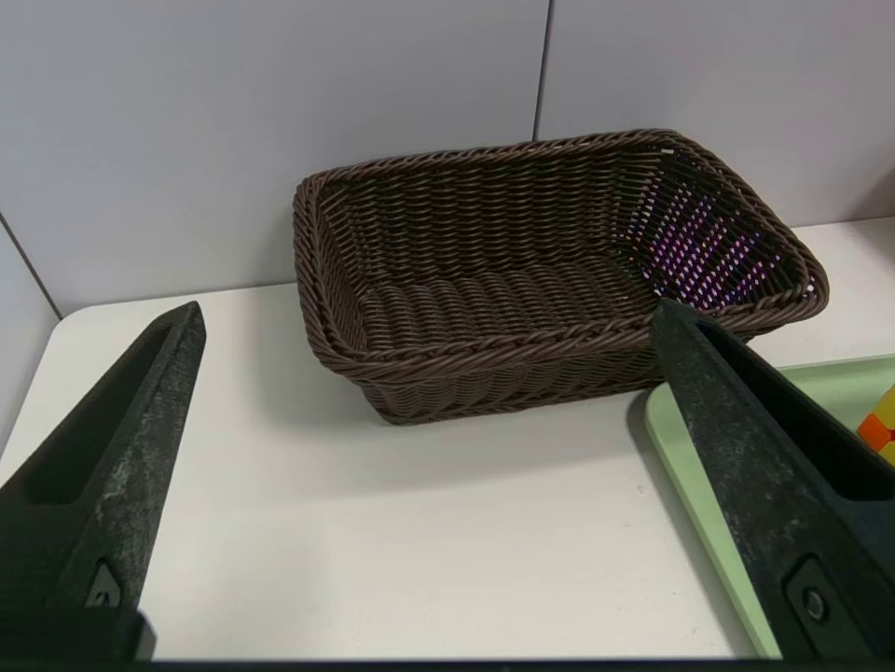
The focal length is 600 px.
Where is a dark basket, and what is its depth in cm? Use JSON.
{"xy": [528, 271], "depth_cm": 49.0}
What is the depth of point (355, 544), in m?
0.35
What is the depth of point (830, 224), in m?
0.53
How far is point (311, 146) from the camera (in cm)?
43.4
